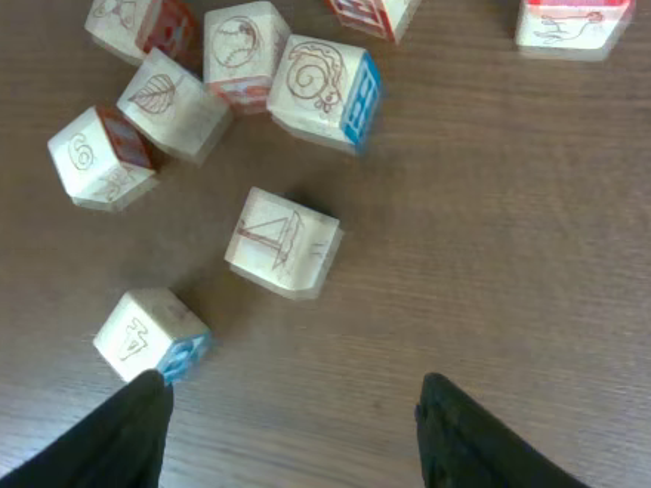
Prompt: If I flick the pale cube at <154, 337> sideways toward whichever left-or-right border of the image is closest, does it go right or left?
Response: Left

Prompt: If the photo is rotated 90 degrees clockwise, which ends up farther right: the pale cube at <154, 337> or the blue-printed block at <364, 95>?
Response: The blue-printed block

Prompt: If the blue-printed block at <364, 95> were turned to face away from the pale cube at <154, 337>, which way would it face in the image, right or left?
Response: Right

